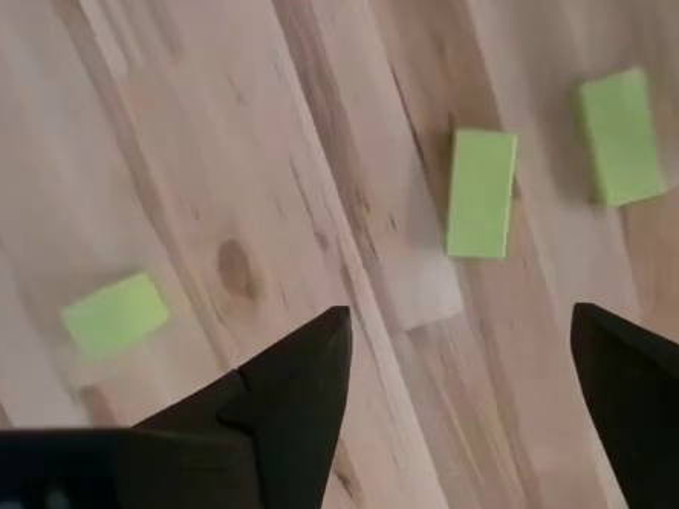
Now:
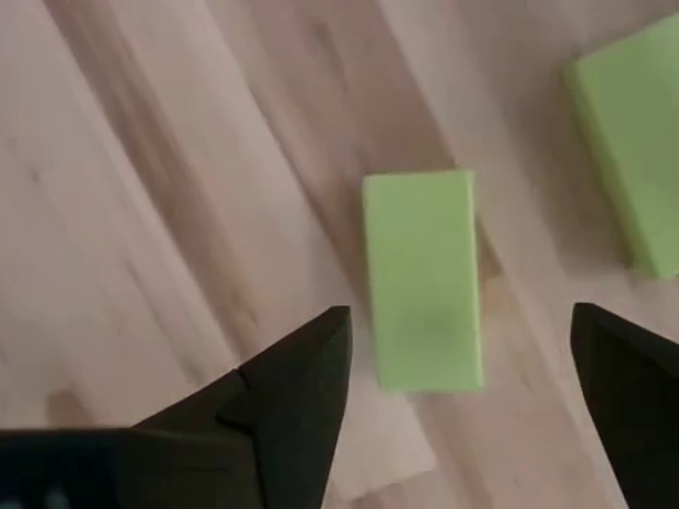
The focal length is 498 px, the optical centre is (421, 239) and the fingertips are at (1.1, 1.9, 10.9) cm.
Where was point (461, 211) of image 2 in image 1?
[508, 158]
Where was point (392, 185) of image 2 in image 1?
[471, 139]
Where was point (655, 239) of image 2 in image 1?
[608, 184]
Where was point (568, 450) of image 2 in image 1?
[543, 310]
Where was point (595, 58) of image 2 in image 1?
[591, 86]
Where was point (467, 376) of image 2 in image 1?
[497, 250]
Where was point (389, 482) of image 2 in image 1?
[434, 319]
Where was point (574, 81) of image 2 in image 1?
[578, 98]
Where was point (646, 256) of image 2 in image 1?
[602, 193]
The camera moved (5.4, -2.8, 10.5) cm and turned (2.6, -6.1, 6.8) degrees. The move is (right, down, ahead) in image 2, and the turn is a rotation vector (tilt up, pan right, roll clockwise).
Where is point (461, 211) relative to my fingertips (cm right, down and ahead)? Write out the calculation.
In image 1: (508, 158)
Lens distortion: small
Without the rotation = (508, 158) rotated by (-2.6, 6.1, -6.8) degrees = (554, 166)
Shift in x = 554 - 461 = 93 px
Pixels from centre = 554 - 421 = 133 px
Depth = (focal length * move right - pixels from centre * move ahead) / shift = (498 * 5.4 - 133 * 10.5) / 93 = (2689.2 - 1396.5) / 93 = 1292.7 / 93 = 13.9 cm
Right of the camera = (x - centre x) * depth / focal length = (461 - 421) * 13.9 / 498 = 1.1 cm
Down from the camera = (y - centre y) * depth / focal length = (211 - 239) * 13.9 / 498 = -0.8 cm
Offset = (right, down, depth) - fingertips = (1.1, -0.8, 13.9) - (1.1, 1.9, 10.9) = (0.0, -2.7, 3.0) cm
Would the fingertips close on that exact spot? no
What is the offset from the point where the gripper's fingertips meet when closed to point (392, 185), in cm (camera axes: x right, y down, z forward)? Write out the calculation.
In image 1: (471, 139)
Lens distortion: small
Without the rotation = (471, 139) rotated by (-2.6, 6.1, -6.8) degrees = (514, 153)
Shift in x = 514 - 392 = 122 px
Pixels from centre = 514 - 421 = 93 px
Depth = (focal length * move right - pixels from centre * move ahead) / shift = (498 * 5.4 - 93 * 10.5) / 122 = (2689.2 - 976.5) / 122 = 1712.7 / 122 = 14.0 cm
Right of the camera = (x - centre x) * depth / focal length = (392 - 421) * 14.0 / 498 = -0.8 cm
Down from the camera = (y - centre y) * depth / focal length = (185 - 239) * 14.0 / 498 = -1.5 cm
Offset = (right, down, depth) - fingertips = (-0.8, -1.5, 14.0) - (1.1, 1.9, 10.9) = (-1.9, -3.4, 3.1) cm
Would the fingertips close on that exact spot? no
